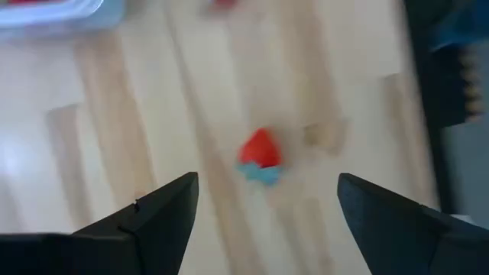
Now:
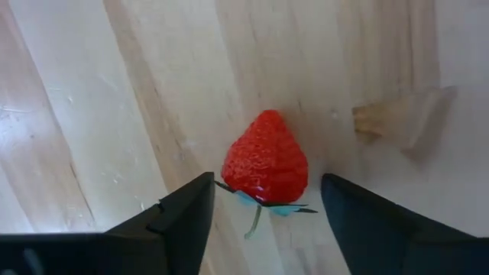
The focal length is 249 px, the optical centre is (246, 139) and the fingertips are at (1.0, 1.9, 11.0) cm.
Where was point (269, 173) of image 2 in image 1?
[260, 155]
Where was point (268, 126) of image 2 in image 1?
[259, 135]
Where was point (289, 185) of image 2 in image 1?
[271, 160]
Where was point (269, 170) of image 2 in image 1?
[260, 154]
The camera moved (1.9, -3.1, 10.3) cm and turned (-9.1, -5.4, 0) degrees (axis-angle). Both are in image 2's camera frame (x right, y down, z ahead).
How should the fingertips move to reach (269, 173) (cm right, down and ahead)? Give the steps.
Match in image 1: (260, 155)
Lens distortion: small
Without the rotation = (260, 155) rotated by (9.1, 5.4, 0) degrees = (284, 115)
Disparity in y = 115 − 173 = -58 px
Pixels from centre = 115 − 139 = -24 px
Depth = (focal length × move down − pixels from centre × move ahead) / disparity = (249 × (-3.1) − (-24) × 10.3) / (-58) = (-771.9 − (-247.2)) / (-58) = -524.7 / (-58) = 9.0 cm
Right of the camera = (x − centre x) × depth / focal length = (269 − 246) × 9.0 / 249 = 0.8 cm
Down from the camera = (y − centre y) × depth / focal length = (173 − 139) × 9.0 / 249 = 1.2 cm
Offset = (right, down, depth) − fingertips = (0.8, 1.2, 9.0) − (1.0, 1.9, 11.0) = (-0.2, -0.7, -2.0) cm
Between the fingers? maybe
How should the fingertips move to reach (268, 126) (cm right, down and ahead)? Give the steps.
Match in image 1: (259, 135)
Lens distortion: small
Without the rotation = (259, 135) rotated by (9.1, 5.4, 0) degrees = (283, 95)
Disparity in y = 95 − 126 = -31 px
Pixels from centre = 95 − 139 = -44 px
Depth = (focal length × move down − pixels from centre × move ahead) / disparity = (249 × (-3.1) − (-44) × 10.3) / (-31) = (-771.9 − (-453.2)) / (-31) = -318.7 / (-31) = 10.3 cm
Right of the camera = (x − centre x) × depth / focal length = (268 − 246) × 10.3 / 249 = 0.9 cm
Down from the camera = (y − centre y) × depth / focal length = (126 − 139) × 10.3 / 249 = -0.5 cm
Offset = (right, down, depth) − fingertips = (0.9, -0.5, 10.3) − (1.0, 1.9, 11.0) = (-0.1, -2.4, -0.7) cm
Between the fingers? no
